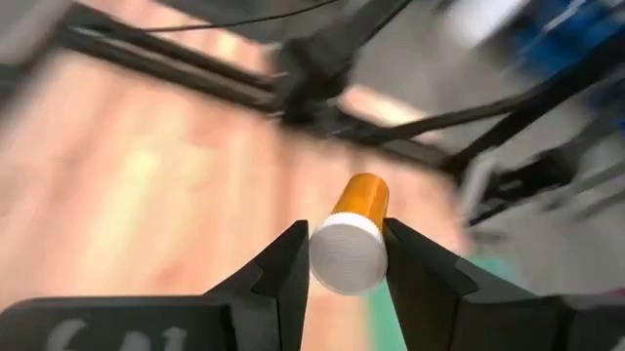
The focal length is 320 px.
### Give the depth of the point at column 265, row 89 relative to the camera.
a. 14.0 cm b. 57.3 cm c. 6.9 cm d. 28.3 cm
b.

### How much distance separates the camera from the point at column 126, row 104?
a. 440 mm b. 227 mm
a.

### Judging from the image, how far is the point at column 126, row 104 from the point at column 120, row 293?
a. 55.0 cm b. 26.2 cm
b.

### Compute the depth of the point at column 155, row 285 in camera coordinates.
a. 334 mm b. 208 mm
a.

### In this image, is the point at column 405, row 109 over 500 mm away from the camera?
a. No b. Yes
b.

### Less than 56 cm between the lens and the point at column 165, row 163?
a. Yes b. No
a.

